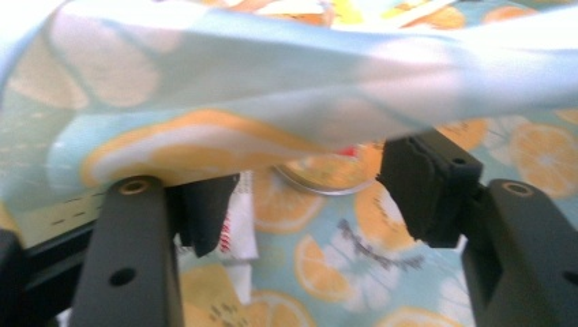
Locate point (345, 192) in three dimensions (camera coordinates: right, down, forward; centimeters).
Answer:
(3.1, 1.6, 16.1)

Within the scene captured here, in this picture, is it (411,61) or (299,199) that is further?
(299,199)

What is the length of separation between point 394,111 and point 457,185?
0.026m

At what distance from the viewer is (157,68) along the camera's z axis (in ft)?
0.235

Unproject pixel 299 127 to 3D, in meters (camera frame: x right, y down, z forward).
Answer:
(0.002, -0.009, 0.073)

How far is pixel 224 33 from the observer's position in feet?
0.223

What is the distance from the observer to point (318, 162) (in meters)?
0.138

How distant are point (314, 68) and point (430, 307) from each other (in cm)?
14.0

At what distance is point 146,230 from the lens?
6.2cm

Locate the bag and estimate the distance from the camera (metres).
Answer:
(273, 82), 0.070 metres

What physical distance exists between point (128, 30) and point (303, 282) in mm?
124

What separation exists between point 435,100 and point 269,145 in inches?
1.62

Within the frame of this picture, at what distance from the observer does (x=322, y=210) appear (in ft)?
0.513

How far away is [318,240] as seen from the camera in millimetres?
151

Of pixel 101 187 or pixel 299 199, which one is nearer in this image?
pixel 101 187

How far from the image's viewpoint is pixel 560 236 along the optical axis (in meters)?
0.058

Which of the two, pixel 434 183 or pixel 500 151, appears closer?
pixel 434 183

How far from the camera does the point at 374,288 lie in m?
0.147
